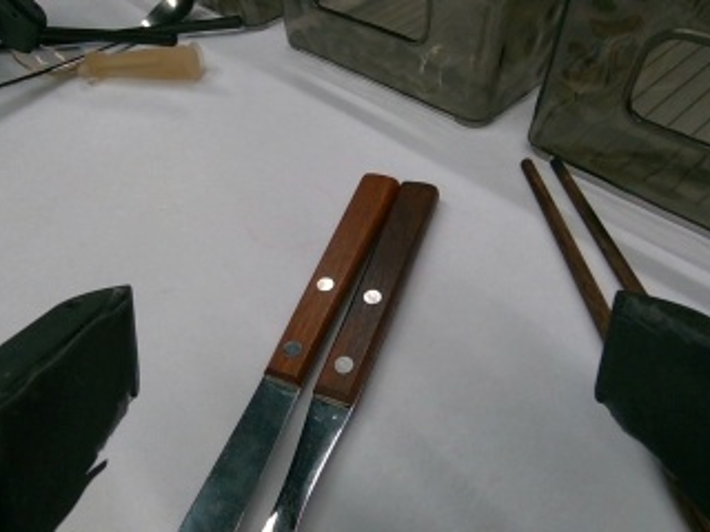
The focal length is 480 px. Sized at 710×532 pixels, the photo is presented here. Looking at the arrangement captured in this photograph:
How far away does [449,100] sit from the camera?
233mm

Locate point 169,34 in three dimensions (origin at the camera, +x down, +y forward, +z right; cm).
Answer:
(-15.9, 32.0, -12.7)

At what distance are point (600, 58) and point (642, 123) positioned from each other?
0.088ft

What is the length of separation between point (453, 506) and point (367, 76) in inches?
8.56

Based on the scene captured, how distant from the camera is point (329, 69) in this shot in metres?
0.28

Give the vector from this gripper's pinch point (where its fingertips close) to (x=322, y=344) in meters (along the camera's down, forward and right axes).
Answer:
(0.019, 0.045, -0.011)

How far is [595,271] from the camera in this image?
176 mm

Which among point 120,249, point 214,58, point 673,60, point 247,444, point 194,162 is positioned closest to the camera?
point 247,444

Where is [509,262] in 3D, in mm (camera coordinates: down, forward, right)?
(-1, 180, 56)

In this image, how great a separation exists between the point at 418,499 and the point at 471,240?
0.318 feet

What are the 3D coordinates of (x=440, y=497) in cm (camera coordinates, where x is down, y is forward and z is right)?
(6.2, 13.0, 2.2)

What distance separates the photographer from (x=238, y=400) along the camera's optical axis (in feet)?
0.49

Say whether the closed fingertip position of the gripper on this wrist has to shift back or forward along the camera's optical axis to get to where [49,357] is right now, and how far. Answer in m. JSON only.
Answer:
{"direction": "back", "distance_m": 0.053}

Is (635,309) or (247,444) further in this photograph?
(247,444)

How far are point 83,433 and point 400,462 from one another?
0.09 meters

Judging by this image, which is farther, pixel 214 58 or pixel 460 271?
pixel 214 58

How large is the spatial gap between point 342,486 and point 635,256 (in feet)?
0.43

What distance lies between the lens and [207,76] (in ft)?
0.94

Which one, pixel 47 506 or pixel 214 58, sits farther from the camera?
pixel 214 58

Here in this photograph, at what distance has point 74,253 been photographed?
0.20m

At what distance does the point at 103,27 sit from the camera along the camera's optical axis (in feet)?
1.15

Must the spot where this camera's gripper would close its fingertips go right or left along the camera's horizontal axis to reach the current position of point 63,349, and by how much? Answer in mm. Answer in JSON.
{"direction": "left", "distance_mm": 39}

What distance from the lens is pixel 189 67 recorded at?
27.7 cm

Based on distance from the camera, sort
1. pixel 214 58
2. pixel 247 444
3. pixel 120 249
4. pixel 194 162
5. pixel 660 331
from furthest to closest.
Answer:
pixel 214 58
pixel 194 162
pixel 120 249
pixel 247 444
pixel 660 331

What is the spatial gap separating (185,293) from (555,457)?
5.28 inches

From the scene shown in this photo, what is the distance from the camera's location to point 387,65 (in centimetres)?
24.8

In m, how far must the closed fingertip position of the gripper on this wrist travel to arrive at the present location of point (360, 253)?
0.06
